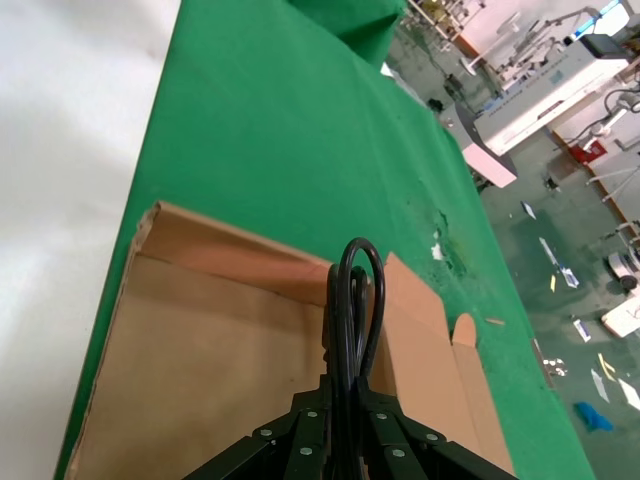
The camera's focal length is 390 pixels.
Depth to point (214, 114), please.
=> 15.0in
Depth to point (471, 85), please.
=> 197.4in
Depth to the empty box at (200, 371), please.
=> 9.6in
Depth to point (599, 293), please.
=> 149.9in
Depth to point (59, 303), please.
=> 8.3in
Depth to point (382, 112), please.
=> 26.5in
